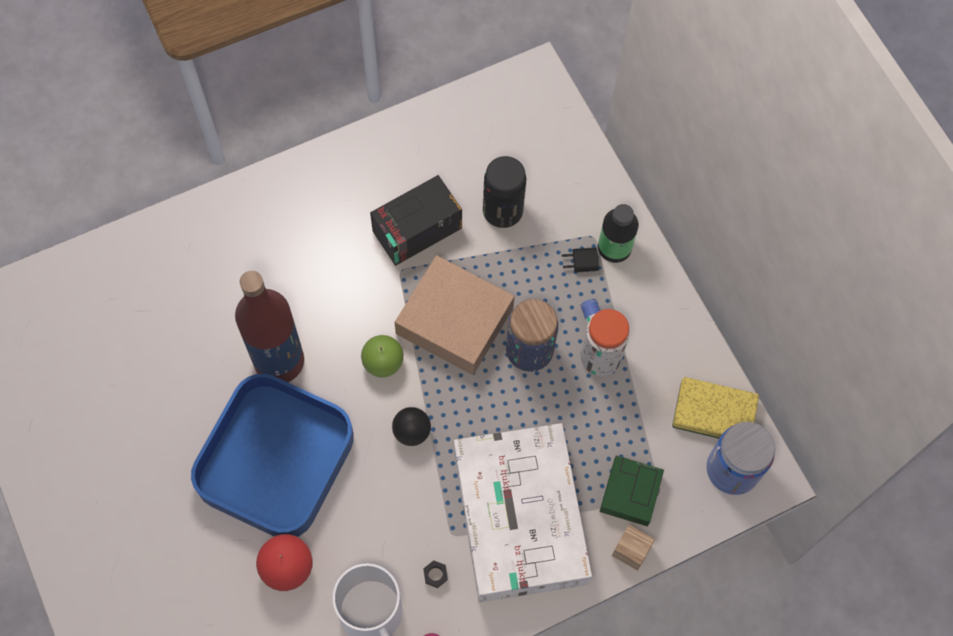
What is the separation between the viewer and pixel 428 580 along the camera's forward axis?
190.5 cm

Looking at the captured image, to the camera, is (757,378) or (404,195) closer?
(404,195)

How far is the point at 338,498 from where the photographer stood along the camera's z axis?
1963mm

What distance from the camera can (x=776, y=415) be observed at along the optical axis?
97.00 inches

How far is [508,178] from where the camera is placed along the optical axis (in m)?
2.013

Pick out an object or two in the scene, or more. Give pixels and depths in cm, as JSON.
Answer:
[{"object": "box", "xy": [521, 512], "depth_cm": 189.9}, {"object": "tray", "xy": [272, 456], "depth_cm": 198.2}]

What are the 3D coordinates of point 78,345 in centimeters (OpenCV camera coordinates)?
(-59.5, 4.2, 204.3)

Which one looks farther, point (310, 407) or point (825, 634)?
point (825, 634)

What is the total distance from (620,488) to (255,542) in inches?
20.62

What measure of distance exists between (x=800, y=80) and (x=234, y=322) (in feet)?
2.929

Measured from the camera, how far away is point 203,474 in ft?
6.463

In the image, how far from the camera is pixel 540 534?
188.8 cm

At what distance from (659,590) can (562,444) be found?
903mm

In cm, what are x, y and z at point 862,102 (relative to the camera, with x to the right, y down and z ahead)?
(48.5, -27.1, 171.6)

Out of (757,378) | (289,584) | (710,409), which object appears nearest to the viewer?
(289,584)

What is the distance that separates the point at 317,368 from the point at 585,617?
95.8cm

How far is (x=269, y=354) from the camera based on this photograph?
1.903m

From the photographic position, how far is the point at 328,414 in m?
2.006
